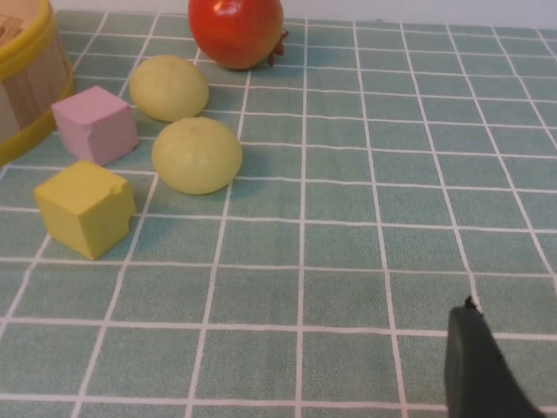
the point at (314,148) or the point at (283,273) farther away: The point at (314,148).
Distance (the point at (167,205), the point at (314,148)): 11.6 centimeters.
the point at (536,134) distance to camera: 40.7 centimeters.
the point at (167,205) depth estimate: 34.1 centimeters.
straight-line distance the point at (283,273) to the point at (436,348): 9.2 centimeters.
